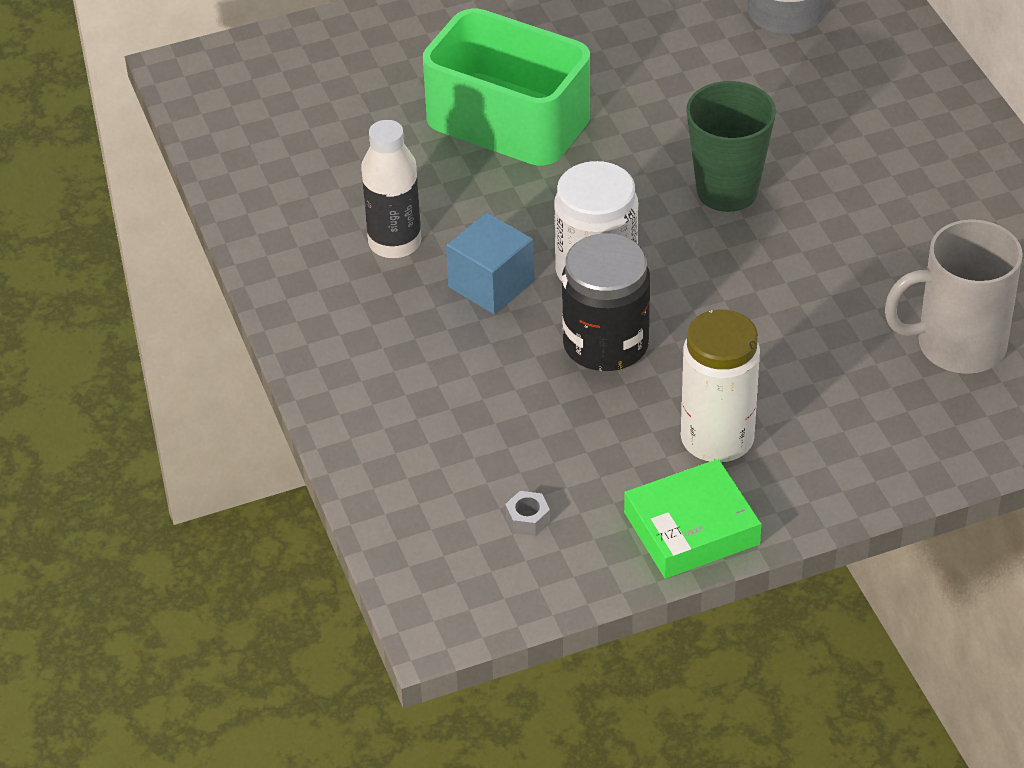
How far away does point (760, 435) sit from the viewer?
7.293 feet

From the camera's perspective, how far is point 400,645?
2.081 m

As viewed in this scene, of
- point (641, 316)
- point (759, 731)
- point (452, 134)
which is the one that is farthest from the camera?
point (759, 731)

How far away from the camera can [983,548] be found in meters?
2.873

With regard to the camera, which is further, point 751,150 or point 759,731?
point 759,731

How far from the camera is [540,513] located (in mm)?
2148

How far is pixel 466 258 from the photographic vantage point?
7.555 feet

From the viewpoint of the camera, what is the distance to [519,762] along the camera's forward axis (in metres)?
3.129

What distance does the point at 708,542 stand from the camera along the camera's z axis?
6.922 feet

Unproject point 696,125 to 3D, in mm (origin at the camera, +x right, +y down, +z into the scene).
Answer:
(165, -231, 2344)

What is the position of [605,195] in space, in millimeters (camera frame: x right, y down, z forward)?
(81, -163, 2277)

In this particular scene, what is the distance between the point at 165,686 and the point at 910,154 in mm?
1248

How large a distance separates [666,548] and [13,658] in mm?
1381

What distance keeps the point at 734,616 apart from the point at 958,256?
3.566 ft

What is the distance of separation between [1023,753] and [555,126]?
97.7cm

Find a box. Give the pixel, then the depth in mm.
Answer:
[692, 518], 2127 mm

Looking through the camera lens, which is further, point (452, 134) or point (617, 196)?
point (452, 134)

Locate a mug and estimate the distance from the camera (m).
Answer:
[964,296], 2.199 m

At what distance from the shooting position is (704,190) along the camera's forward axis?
240.1 cm
